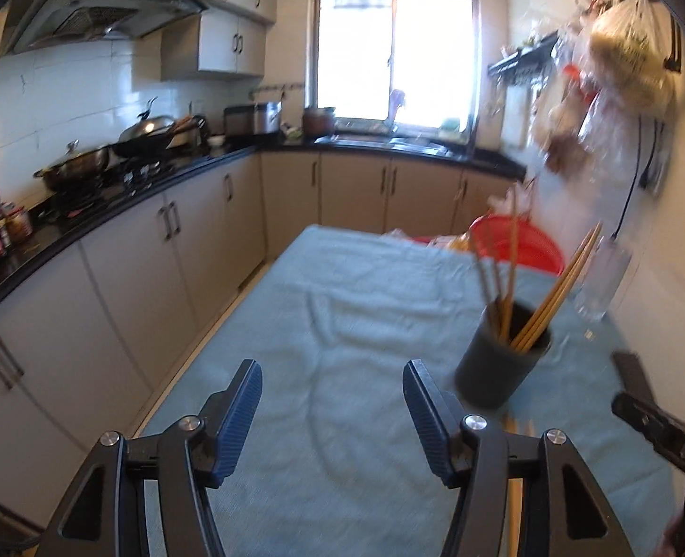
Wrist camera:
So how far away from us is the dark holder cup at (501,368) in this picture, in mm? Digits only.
235

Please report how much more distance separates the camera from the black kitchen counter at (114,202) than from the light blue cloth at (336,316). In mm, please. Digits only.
280

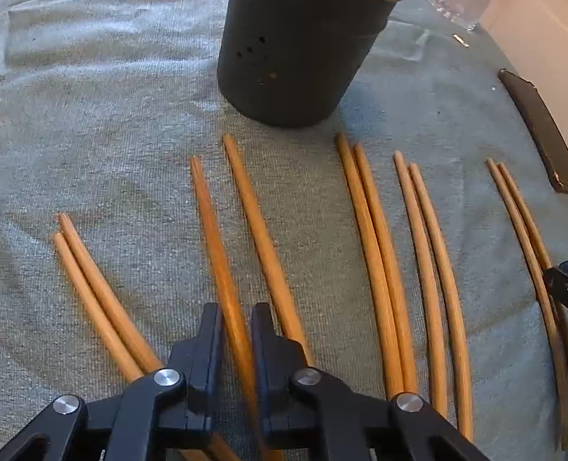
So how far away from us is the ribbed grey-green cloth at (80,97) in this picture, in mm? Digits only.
148

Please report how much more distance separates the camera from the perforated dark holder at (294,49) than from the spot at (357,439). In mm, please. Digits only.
67

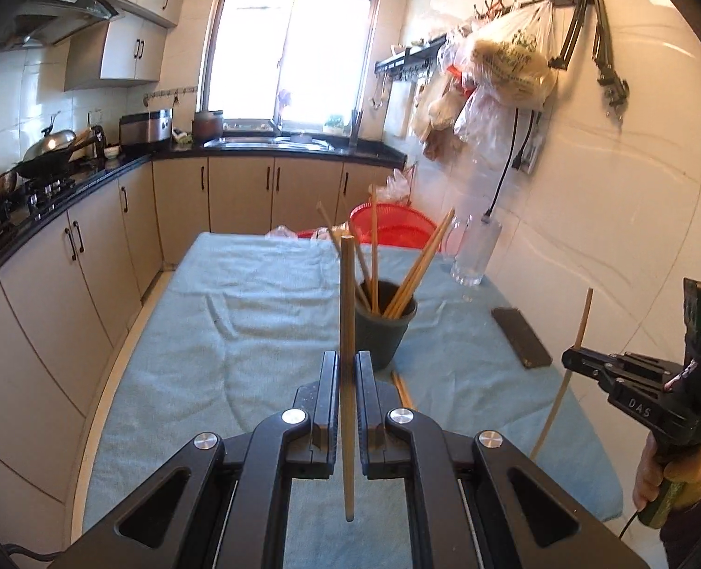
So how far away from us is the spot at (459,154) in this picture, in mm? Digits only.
953

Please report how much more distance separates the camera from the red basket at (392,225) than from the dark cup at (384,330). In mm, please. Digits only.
780

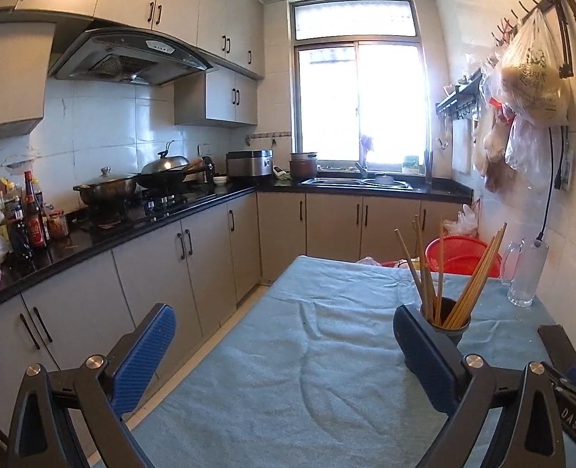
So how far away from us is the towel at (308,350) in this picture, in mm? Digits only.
384

